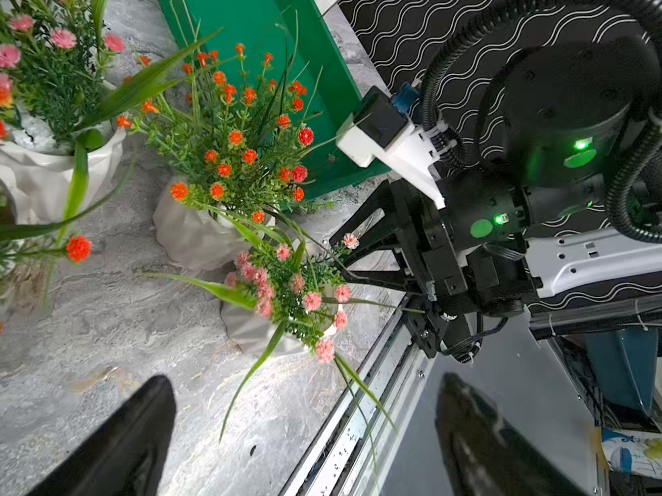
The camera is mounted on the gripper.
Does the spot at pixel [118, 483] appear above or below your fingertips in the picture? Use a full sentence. The spot at pixel [118, 483] appears below the fingertips in the picture.
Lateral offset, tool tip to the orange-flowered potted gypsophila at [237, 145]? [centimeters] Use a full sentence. Measured sideways from the fingers, the position of the orange-flowered potted gypsophila at [237, 145] is 4.3 cm to the left.
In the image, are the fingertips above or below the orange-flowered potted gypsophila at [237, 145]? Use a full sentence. In the image, the fingertips are below the orange-flowered potted gypsophila at [237, 145].
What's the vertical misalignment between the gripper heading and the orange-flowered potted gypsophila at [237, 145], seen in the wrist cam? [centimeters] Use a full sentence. Viewed through the wrist-mounted camera, the orange-flowered potted gypsophila at [237, 145] is displaced vertically from the gripper's boresight by 2.9 cm up.
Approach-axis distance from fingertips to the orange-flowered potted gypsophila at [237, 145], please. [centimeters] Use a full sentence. Measured along the approach axis, the fingertips are short of the orange-flowered potted gypsophila at [237, 145] by 13.5 cm.
